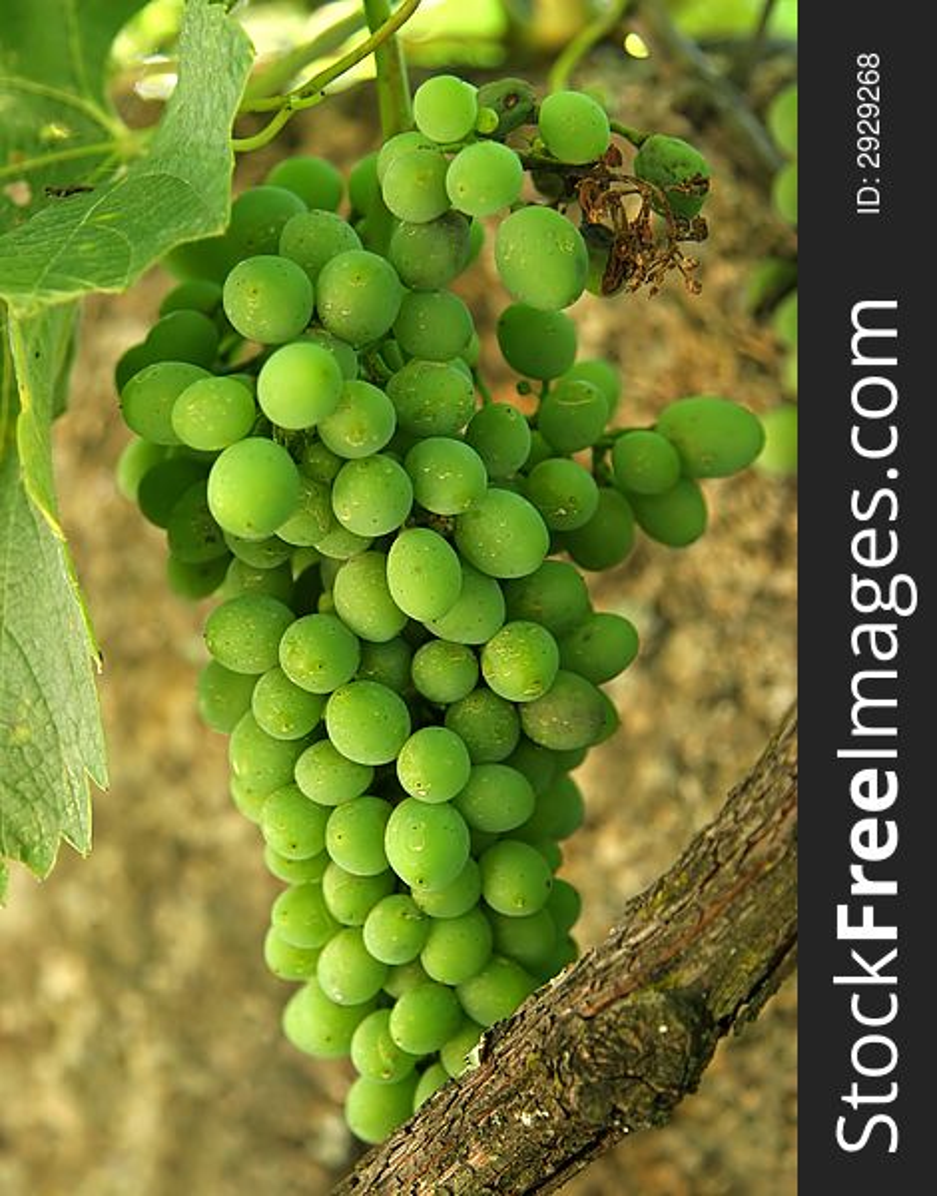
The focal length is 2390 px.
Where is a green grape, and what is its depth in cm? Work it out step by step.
Location: (710, 435)
Opposite edges: (658, 419), (760, 451)
Apparent size = √((760 - 658)² + (451 - 419)²) = 107 px
Physical size ≈ 1.8 cm
Depth = focal length · physical size / apparent size = 2390 · 1.8 / 107 = 40.2 cm
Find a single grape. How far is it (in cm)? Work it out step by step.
Location: (541, 258)
Opposite edges: (517, 212), (567, 305)
Apparent size = √((567 - 517)² + (305 - 212)²) = 106 px
Physical size ≈ 1.6 cm
Depth = focal length · physical size / apparent size = 2390 · 1.6 / 106 = 36.1 cm
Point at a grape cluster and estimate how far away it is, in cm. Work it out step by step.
Location: (405, 571)
Opposite edges: (413, 1105), (421, 92)
Apparent size = √((421 - 413)² + (1105 - 92)²) = 1013 px
Physical size ≈ 15.7 cm
Depth = focal length · physical size / apparent size = 2390 · 15.7 / 1013 = 37.0 cm
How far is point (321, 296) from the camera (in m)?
0.356
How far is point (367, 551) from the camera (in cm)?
36.5
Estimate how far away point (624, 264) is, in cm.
37.7
